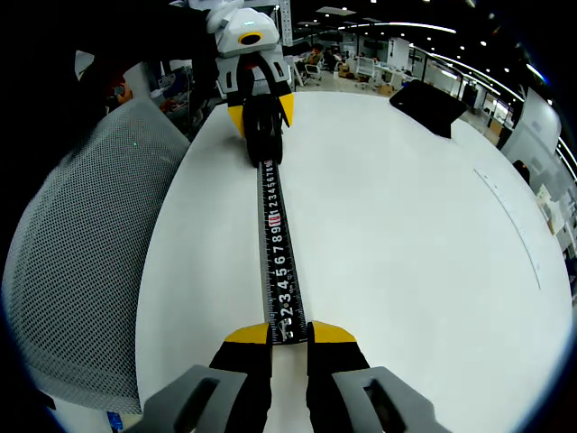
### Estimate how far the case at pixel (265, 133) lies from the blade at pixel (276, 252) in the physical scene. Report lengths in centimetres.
Between the blade at pixel (276, 252) and the case at pixel (265, 133), the distance is 15.5 centimetres.

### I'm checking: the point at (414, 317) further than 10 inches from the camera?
Nope

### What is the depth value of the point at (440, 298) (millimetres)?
The distance between the lens and the point at (440, 298) is 124 millimetres.

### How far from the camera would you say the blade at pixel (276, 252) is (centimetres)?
From the lens, the blade at pixel (276, 252) is about 15.2 centimetres away.

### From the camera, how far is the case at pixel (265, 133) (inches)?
The distance between the lens and the case at pixel (265, 133) is 8.6 inches.

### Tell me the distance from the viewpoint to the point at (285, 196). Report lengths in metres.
Measured from the camera, the point at (285, 196) is 0.200 metres away.

